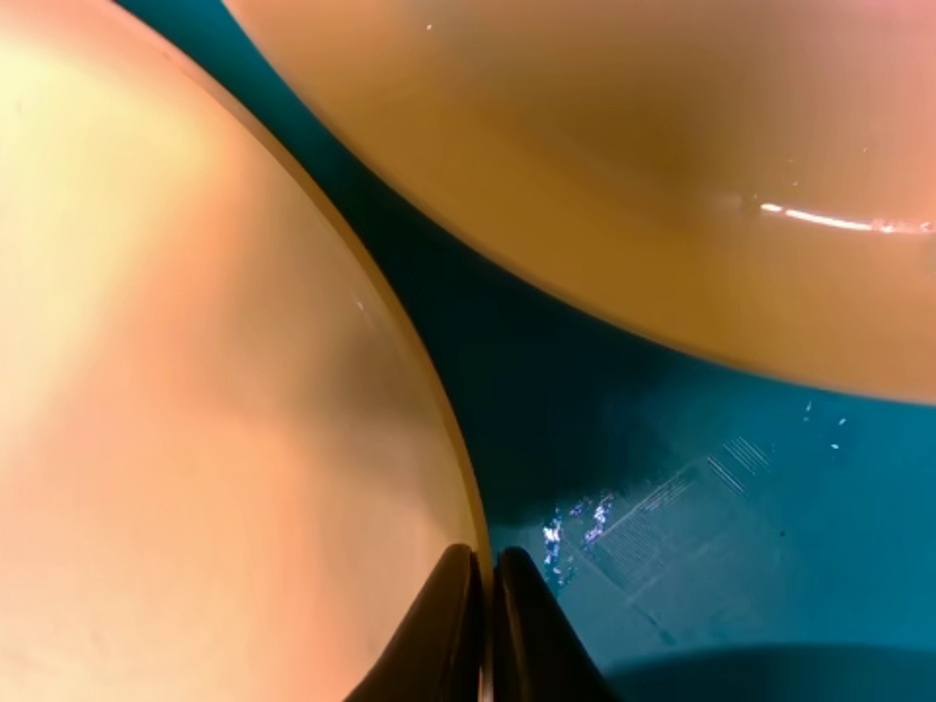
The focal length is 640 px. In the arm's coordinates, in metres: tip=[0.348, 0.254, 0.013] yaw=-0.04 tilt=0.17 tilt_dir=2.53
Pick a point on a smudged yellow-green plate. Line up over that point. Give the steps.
Smudged yellow-green plate: at (160, 392)
Where the gripper would land: (495, 523)
Error right in the picture ≈ -0.057 m
Error up in the picture ≈ 0.022 m
Picture right, in the arm's axes = (cos(yaw), sin(yaw)) = (cos(-0.04), sin(-0.04)) = (0.999, -0.040)
Picture up, in the arm's axes = (-sin(yaw), cos(yaw)) = (0.040, 0.999)
Move = error right × picture right + error up × picture up = -0.057 × (0.999, -0.040) + 0.022 × (0.040, 0.999) = (-0.056, 0.024) m
Target = tip + move = (0.348, 0.254) + (-0.056, 0.024) = (0.292, 0.278) m
Length of the move = √((-0.056)² + 0.024²) = 0.061 m
Already lined up (within 0.02 m)? 0.061 ≥ 0.02, so no
